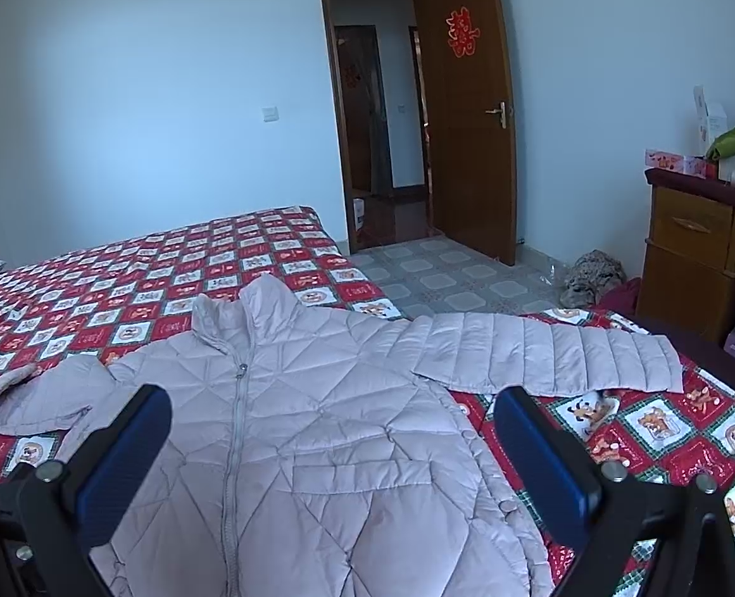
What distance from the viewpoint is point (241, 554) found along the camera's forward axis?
0.259 metres

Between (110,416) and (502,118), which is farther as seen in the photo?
(502,118)

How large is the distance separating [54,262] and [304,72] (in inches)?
70.75

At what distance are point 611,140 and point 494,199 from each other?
918mm

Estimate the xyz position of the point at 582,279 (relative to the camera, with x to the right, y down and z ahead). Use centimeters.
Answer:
(103.4, -7.7, 165.8)

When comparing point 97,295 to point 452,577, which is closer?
point 452,577

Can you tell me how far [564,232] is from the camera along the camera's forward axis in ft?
6.297

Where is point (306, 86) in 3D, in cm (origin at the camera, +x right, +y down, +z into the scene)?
(-35.5, -131.5, 214.3)

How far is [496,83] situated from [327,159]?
3.809 feet

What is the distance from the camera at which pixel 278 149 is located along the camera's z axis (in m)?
2.230

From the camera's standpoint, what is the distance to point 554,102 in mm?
1675

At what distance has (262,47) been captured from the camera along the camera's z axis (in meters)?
1.949

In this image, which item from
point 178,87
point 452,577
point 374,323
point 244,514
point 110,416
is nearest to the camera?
point 452,577

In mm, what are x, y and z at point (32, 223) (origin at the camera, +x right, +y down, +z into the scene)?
(-2087, -450, 1735)

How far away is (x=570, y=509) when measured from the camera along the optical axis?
2.72 inches

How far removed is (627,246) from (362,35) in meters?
3.393

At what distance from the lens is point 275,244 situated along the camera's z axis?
3.512 ft

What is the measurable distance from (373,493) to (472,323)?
12.26 inches

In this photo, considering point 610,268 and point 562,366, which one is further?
point 610,268

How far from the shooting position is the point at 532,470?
8.9cm

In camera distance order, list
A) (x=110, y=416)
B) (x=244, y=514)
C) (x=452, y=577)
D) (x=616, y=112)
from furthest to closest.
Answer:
(x=616, y=112)
(x=110, y=416)
(x=244, y=514)
(x=452, y=577)

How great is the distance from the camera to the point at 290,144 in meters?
2.251

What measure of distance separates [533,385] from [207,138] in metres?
2.241
